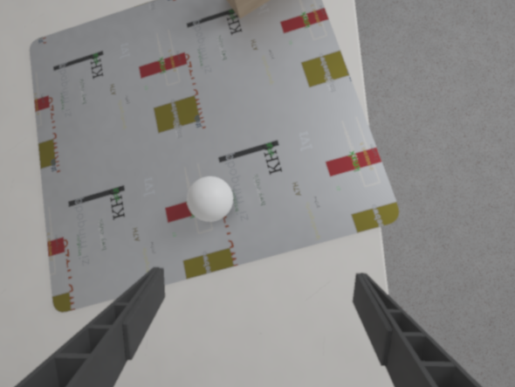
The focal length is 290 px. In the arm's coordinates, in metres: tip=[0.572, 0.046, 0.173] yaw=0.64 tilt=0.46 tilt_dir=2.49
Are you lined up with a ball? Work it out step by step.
Ball: pixel (209, 198)
Spot straight below the gripper: (279, 264)
Error right in the picture ≈ -0.058 m
Error up in the picture ≈ 0.057 m
Picture right, in the arm's axes = (cos(yaw), sin(yaw)) = (cos(0.64), sin(0.64)) = (0.802, 0.597)
Picture up, in the arm's axes = (-sin(yaw), cos(yaw)) = (-0.597, 0.802)
Move = error right · picture right + error up · picture up = -0.058 · (0.802, 0.597) + 0.057 · (-0.597, 0.802) = (-0.081, 0.011) m
Goal = tip + move = (0.572, 0.046) + (-0.081, 0.011) = (0.491, 0.057) m
Length of the move = √((-0.081)² + 0.011²) = 0.082 m
Lined up (within 0.02 m)? 0.082 ≥ 0.02, so no
